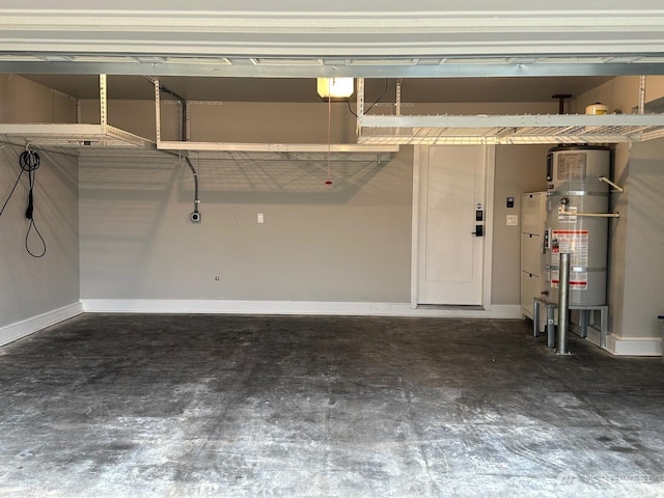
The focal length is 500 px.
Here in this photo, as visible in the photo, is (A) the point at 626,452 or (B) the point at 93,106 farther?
(B) the point at 93,106

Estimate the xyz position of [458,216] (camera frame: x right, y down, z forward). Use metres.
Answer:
(1.59, -0.41, 6.24)

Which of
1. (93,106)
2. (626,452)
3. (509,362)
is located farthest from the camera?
(93,106)

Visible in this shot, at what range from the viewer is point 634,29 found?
1.86 meters

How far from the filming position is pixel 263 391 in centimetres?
357

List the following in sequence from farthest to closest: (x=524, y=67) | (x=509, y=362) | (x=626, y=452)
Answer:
1. (x=509, y=362)
2. (x=626, y=452)
3. (x=524, y=67)

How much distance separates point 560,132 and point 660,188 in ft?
4.35

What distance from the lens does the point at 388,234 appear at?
6.25 meters

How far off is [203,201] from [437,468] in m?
4.69

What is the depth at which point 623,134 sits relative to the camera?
4.00 m

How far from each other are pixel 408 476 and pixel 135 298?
4.93 metres

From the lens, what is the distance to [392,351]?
4.69m

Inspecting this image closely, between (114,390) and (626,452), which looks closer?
(626,452)

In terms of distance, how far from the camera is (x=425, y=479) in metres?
2.40

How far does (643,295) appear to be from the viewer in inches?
178

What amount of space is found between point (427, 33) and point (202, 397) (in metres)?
2.73

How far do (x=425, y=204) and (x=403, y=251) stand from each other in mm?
654

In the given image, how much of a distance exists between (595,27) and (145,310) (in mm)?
5841

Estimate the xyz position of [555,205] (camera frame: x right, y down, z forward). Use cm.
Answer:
(221, -43, 490)

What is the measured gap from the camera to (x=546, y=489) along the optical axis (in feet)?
7.62

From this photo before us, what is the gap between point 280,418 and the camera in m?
3.10

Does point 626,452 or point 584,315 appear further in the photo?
point 584,315

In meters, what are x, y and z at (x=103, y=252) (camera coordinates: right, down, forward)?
(-2.93, 0.05, 6.34)
